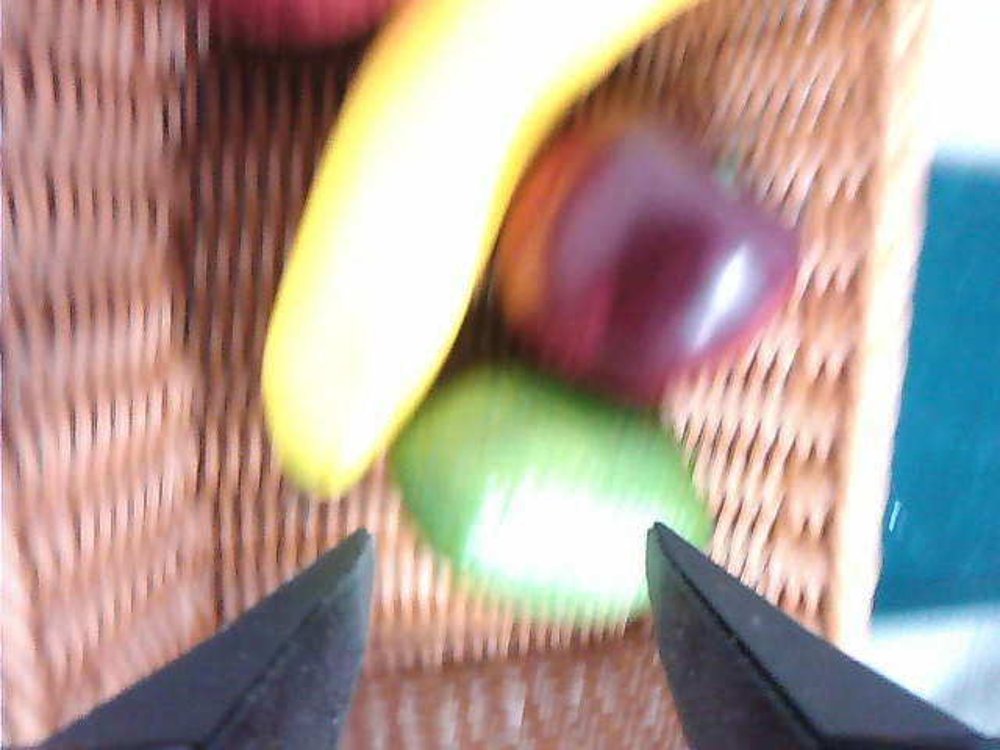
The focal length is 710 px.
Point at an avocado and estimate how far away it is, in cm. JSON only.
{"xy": [549, 494], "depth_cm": 16.1}
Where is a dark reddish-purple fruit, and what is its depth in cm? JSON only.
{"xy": [657, 258], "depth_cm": 14.1}
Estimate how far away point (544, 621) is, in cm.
23.0
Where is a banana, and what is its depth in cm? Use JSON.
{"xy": [405, 203], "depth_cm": 13.9}
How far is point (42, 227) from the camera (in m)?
0.14
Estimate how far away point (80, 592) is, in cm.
15.0
